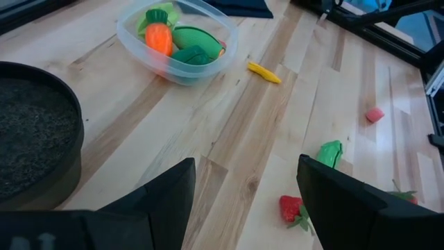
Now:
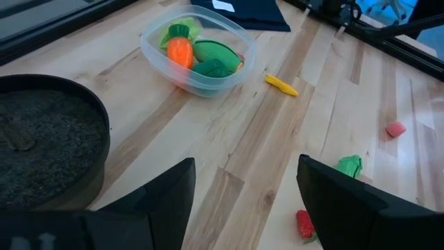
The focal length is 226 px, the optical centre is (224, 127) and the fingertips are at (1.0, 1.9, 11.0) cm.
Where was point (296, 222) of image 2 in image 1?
[279, 208]
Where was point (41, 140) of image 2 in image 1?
[6, 132]
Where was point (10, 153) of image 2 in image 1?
out of view
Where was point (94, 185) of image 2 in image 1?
[68, 178]
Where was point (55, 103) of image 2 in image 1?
[20, 92]
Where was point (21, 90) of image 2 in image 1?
out of view
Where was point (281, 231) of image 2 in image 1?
[264, 217]
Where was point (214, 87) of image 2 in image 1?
[195, 74]
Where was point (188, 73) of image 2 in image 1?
[168, 60]
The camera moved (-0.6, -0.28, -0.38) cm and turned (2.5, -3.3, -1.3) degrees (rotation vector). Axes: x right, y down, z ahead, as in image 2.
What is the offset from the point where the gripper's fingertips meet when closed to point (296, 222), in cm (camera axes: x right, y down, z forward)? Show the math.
In image 1: (279, 208)
Lens distortion: small
Without the rotation = (279, 208) rotated by (-2.5, 3.3, 1.3) degrees = (292, 222)
Disparity in x = 292 - 296 = -4 px, too small to triangulate
Depth by eye ~ 28.1 cm
Right of the camera ~ 9.1 cm
Down from the camera ~ 12.0 cm
From the fingertips = (right, down, depth) - fingertips = (9.1, 12.0, 28.1) - (1.0, 1.9, 11.0) = (8.1, 10.1, 17.1) cm
Is that point where the fingertips would close? no
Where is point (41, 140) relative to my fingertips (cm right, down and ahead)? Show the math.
In image 1: (6, 132)
Lens distortion: small
Without the rotation = (6, 132) rotated by (-2.5, 3.3, 1.3) degrees = (29, 137)
Disparity in x = 29 - 41 = -12 px
Pixels from centre = 29 - 224 = -195 px
Depth = (focal length * move right - pixels from centre * move ahead) / disparity = (226 * (-0.6) - (-195) * (-0.38)) / (-12) = (-135.6 - 74.1) / (-12) = -209.7 / (-12) = 17.5 cm
Right of the camera = (x - centre x) * depth / focal length = (41 - 224) * 17.5 / 226 = -14.2 cm
Down from the camera = (y - centre y) * depth / focal length = (140 - 127) * 17.5 / 226 = 1.0 cm
From the fingertips = (right, down, depth) - fingertips = (-14.2, 1.0, 17.5) - (1.0, 1.9, 11.0) = (-15.2, -0.9, 6.5) cm
Is that point where the fingertips would close? no
